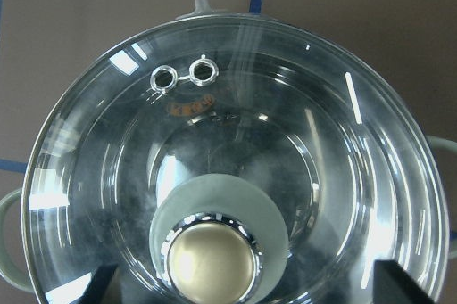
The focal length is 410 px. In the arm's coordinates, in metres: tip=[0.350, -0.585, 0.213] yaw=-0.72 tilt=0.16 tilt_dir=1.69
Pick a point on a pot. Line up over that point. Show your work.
Pot: at (257, 217)
Going straight down, the gripper lands at: (245, 262)
Gap right in the image ~ 0.005 m
Gap up in the image ~ 0.014 m
Image right, in the arm's axes = (cos(yaw), sin(yaw)) = (cos(-0.72), sin(-0.72)) = (0.752, -0.659)
Image up, in the arm's axes = (-sin(yaw), cos(yaw)) = (0.659, 0.752)
Move = gap right * image right + gap up * image up = 0.005 * (0.752, -0.659) + 0.014 * (0.659, 0.752) = (0.013, 0.007) m
Goal = tip + move = (0.350, -0.585) + (0.013, 0.007) = (0.363, -0.578) m
Length of the move = sqrt(0.013**2 + 0.007**2) = 0.015 m
Lined up to begin with (within 0.02 m)? 0.015 < 0.02, so yes
